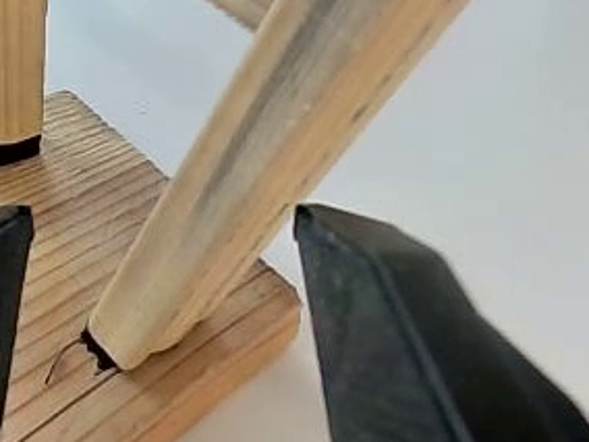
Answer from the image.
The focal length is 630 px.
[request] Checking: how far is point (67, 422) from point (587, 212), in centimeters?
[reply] about 26.4 centimeters
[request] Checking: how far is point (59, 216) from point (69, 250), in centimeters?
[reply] about 1.5 centimeters
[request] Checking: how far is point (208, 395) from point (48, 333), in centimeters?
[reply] about 4.7 centimeters
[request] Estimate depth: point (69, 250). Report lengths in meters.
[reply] about 0.188 meters
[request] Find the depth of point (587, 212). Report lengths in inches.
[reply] about 12.7 inches
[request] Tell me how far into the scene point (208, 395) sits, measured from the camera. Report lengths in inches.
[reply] about 6.9 inches
